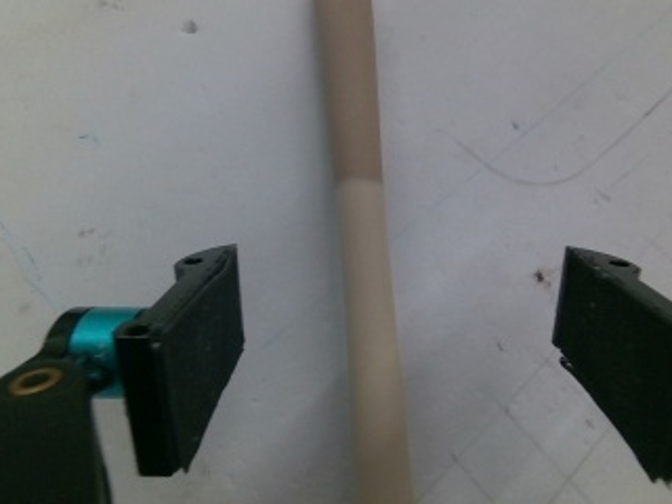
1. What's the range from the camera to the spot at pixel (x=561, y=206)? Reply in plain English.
The spot at pixel (x=561, y=206) sits about 0.152 metres away.
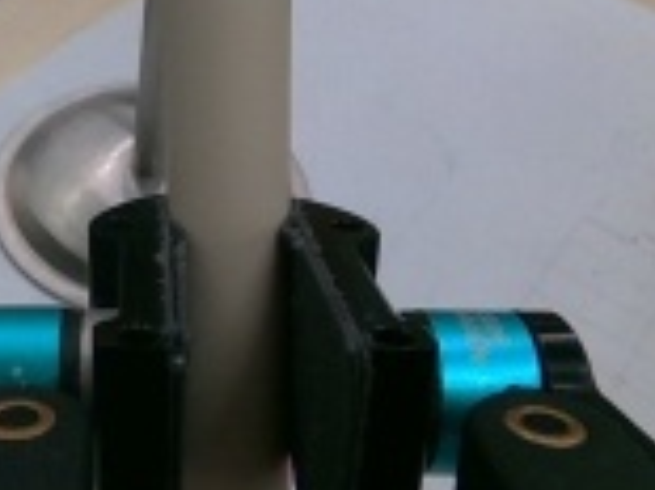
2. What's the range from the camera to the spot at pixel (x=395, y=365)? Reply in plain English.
The spot at pixel (x=395, y=365) sits about 0.078 metres away.
